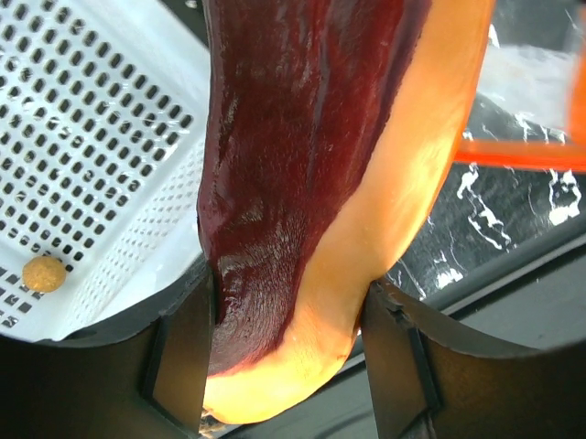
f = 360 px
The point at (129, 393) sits 6.5 cm from the camera.
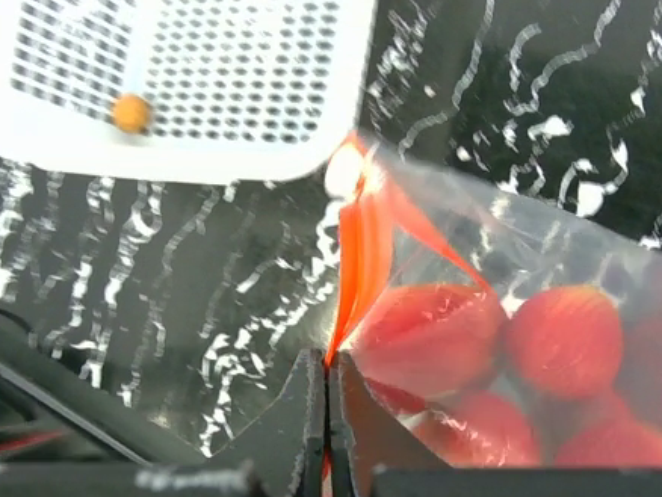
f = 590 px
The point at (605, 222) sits 33.9 cm from the camera.
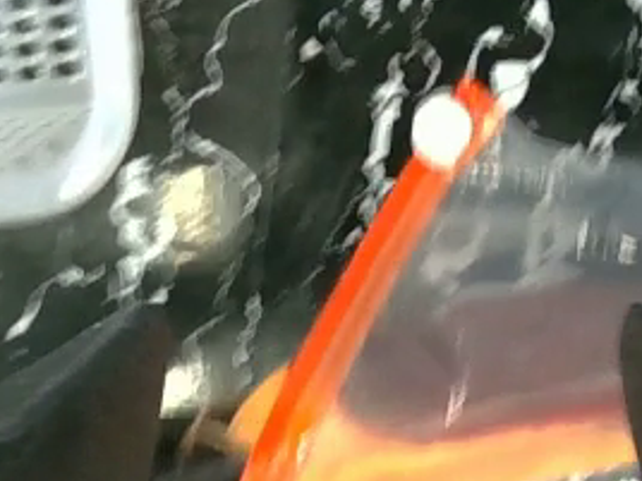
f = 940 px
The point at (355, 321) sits 23.3 cm from the camera.
